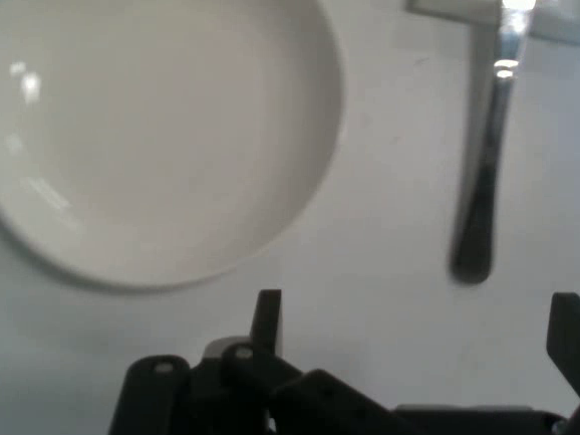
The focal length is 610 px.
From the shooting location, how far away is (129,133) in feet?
1.003

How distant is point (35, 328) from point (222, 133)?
13.1 centimetres

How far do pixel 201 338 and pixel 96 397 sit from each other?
5.6cm

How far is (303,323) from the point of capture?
1.032ft

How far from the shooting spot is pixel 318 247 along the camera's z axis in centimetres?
31.7

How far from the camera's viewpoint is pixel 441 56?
1.085 feet

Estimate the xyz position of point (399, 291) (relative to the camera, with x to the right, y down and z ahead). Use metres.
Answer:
(0.058, 0.039, 0.319)

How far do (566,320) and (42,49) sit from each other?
0.265 m

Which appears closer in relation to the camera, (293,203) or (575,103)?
(293,203)

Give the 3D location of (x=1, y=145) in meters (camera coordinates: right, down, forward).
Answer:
(-0.134, -0.034, 0.287)

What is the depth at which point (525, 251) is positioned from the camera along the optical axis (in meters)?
0.326

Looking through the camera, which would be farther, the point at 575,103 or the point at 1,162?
the point at 575,103

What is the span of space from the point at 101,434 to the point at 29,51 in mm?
190

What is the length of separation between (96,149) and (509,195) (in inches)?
8.52

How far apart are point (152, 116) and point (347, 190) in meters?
0.107

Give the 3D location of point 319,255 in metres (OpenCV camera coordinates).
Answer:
(0.015, 0.020, 0.317)

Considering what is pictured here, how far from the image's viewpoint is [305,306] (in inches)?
12.40

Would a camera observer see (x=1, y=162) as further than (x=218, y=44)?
No

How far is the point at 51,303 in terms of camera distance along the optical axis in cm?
30.1

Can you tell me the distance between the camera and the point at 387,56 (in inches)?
12.91

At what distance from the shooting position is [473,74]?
0.331 metres
